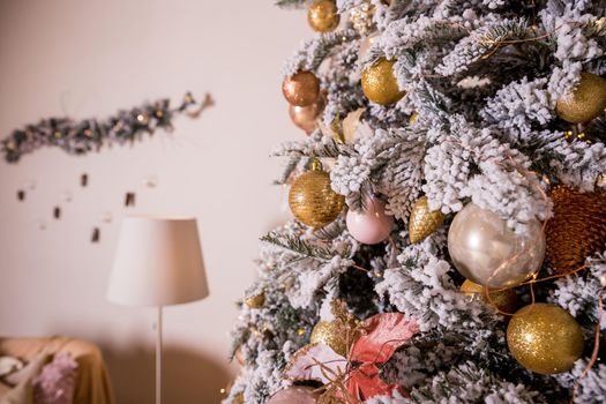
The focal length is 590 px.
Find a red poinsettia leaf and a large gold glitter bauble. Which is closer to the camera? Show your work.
Red poinsettia leaf: at (382, 337), depth ≈ 69.5 cm
Large gold glitter bauble: at (545, 338), depth ≈ 61.2 cm
Compare the depths: 61.2 < 69.5
Answer: large gold glitter bauble
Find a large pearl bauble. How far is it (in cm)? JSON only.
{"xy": [494, 248], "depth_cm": 59.2}
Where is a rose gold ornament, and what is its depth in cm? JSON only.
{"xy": [301, 89], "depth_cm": 91.3}
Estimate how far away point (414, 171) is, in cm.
66.2
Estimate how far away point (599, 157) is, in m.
0.63
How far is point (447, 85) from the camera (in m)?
0.80
